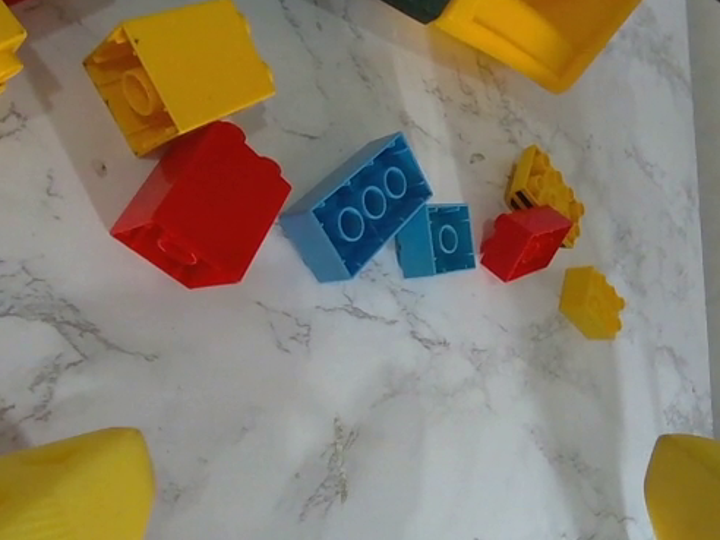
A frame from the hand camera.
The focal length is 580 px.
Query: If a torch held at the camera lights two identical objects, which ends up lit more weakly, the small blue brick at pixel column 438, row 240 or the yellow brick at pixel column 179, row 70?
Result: the small blue brick
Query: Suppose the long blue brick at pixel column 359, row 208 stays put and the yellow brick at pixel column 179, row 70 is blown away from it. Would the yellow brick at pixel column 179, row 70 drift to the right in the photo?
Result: no
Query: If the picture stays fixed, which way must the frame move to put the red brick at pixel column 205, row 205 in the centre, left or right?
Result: left
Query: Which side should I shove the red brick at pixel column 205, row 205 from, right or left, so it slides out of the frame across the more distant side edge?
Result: left
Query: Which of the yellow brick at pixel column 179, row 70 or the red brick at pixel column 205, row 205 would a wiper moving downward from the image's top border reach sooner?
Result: the yellow brick
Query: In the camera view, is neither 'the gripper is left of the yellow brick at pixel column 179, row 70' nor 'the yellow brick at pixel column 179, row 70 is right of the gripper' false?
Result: no
